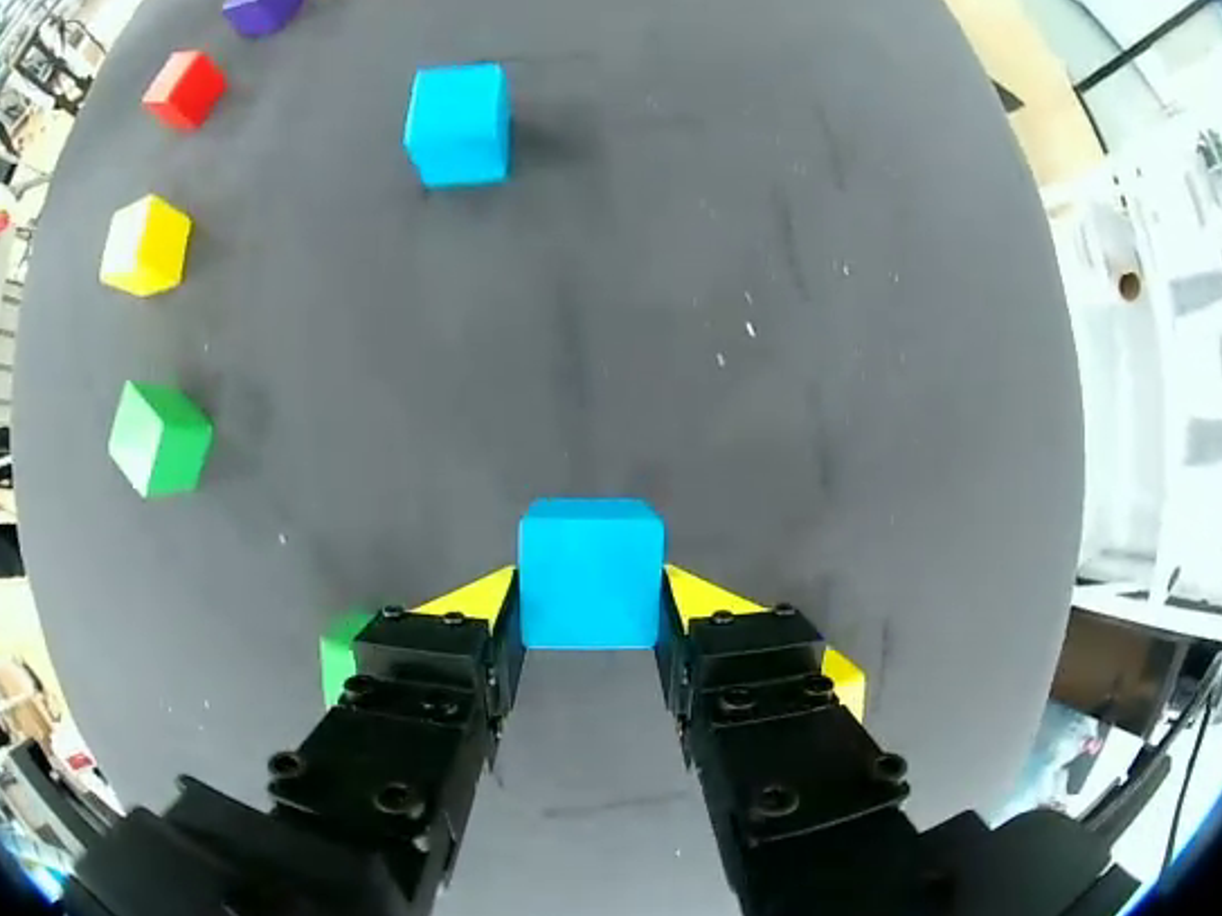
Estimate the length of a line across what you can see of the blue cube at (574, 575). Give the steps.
True span ≈ 2.9 cm
Opposite edges: (518, 575), (660, 575)
Apparent span = 660 − 518 = 142 px
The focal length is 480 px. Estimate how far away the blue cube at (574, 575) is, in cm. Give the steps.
Depth = focal length × true span / apparent span = 480 × 2.9 / 142 = 9.8 cm
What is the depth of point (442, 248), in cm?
14.8
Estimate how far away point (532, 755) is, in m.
0.138
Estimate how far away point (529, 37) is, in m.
0.157
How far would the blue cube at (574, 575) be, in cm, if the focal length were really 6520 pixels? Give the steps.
Depth = focal length × true span / apparent span = 6520 × 2.9 / 142 = 133.2 cm
